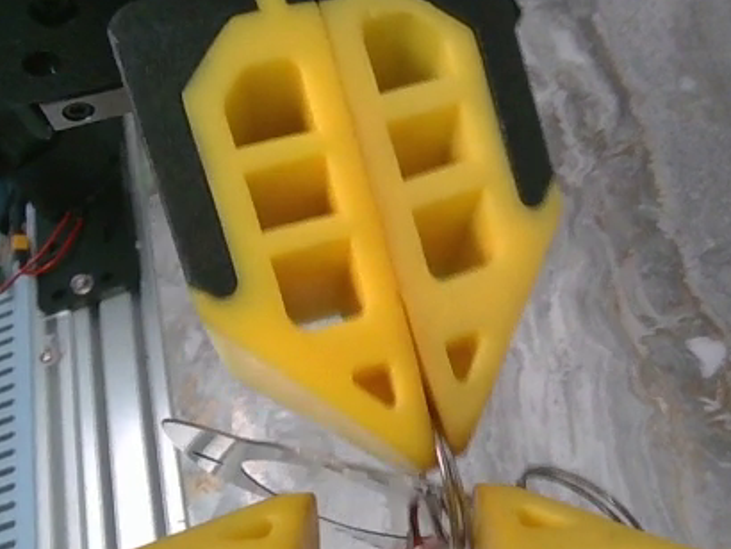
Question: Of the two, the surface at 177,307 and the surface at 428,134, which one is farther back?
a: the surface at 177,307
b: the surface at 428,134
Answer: a

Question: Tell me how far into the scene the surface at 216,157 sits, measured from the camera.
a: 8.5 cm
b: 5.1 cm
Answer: a

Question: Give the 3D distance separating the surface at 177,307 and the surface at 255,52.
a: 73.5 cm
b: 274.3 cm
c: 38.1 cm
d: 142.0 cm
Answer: c

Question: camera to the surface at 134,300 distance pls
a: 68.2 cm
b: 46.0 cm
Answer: b

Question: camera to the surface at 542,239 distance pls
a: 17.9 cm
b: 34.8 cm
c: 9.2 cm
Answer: c

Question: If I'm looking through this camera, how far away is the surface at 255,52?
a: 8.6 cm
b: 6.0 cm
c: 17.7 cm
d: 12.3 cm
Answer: a

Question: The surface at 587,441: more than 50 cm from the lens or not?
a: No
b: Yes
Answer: a

